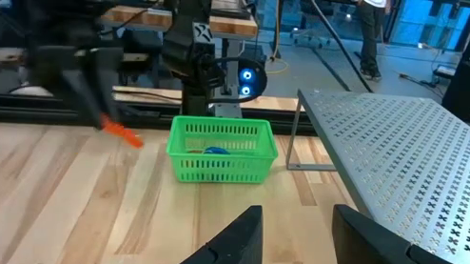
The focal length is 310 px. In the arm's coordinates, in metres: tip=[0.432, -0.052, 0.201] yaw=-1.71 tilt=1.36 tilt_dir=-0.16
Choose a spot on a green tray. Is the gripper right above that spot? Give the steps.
Green tray: at (243, 136)
Where the gripper would land: below the image
Offset right in the image ≈ -0.049 m
Offset up in the image ≈ 0.389 m
Image right, in the arm's axes = (cos(yaw), sin(yaw)) = (cos(-1.71), sin(-1.71)) = (-0.139, -0.990)
Image up, in the arm's axes = (-sin(yaw), cos(yaw)) = (0.990, -0.139)
Move = offset right × image right + offset up × image up = -0.049 × (-0.139, -0.990) + 0.389 × (0.990, -0.139) = (0.392, -0.006) m
Goal = tip + move = (0.432, -0.052) + (0.392, -0.006) = (0.824, -0.058) m
Distance to move = √(0.392² + (-0.006)²) = 0.392 m
Lined up (within 0.02 m)? 0.392 ≥ 0.02, so no
